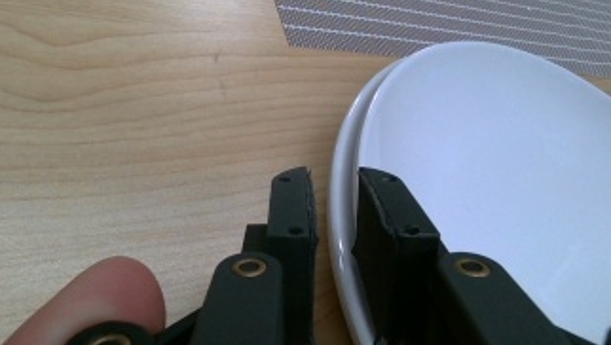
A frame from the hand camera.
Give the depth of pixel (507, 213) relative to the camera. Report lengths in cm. 18.0
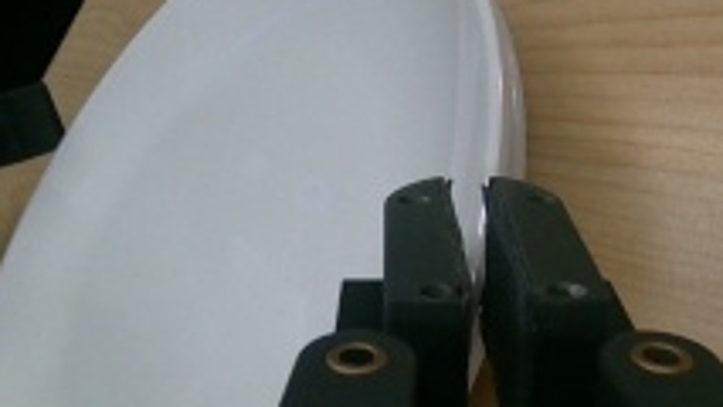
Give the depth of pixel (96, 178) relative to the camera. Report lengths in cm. 26.3
